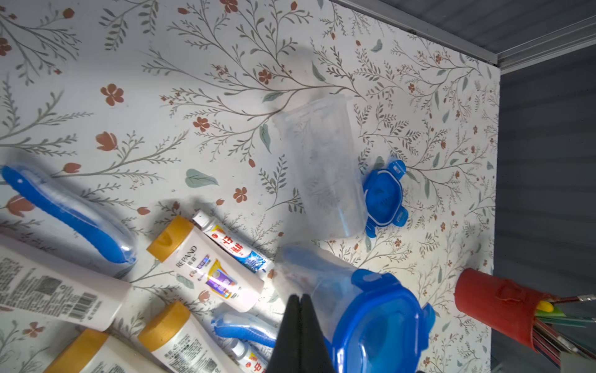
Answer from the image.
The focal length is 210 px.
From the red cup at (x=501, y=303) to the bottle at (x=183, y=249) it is 53 centimetres.
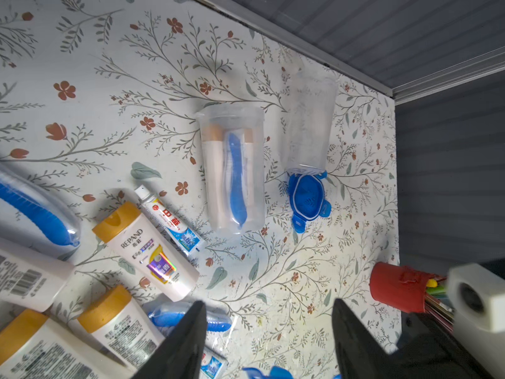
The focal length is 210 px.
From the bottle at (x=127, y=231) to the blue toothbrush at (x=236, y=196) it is 12 centimetres.
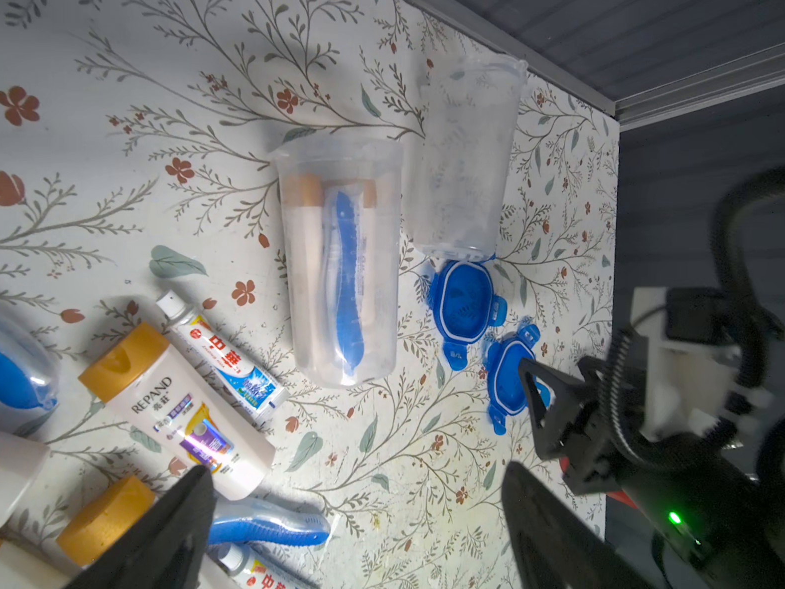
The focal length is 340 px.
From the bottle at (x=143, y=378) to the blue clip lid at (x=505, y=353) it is 36 centimetres.
